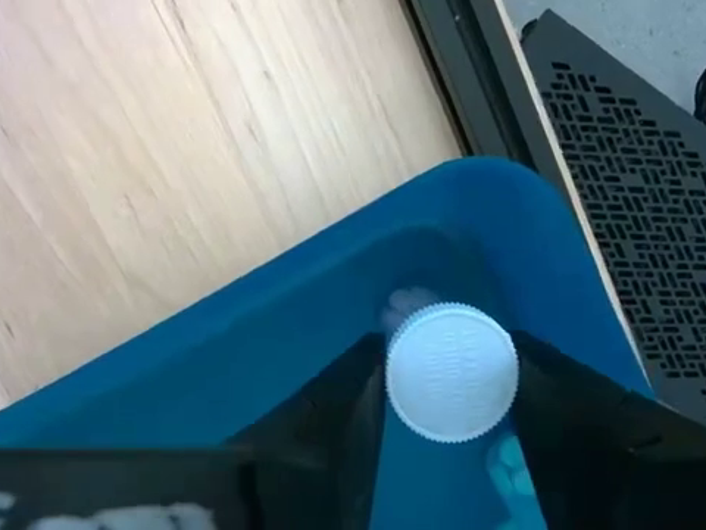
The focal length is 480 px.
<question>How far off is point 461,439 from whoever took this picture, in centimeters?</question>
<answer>9.1 centimeters</answer>
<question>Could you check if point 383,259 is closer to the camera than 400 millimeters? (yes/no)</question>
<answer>yes</answer>
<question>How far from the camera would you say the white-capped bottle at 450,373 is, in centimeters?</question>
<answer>9.1 centimeters</answer>
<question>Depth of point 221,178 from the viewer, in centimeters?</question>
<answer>15.0 centimeters</answer>
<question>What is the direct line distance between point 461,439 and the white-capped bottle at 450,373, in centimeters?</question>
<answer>1.3 centimeters</answer>
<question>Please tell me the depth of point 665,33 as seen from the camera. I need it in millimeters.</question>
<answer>894 millimeters</answer>
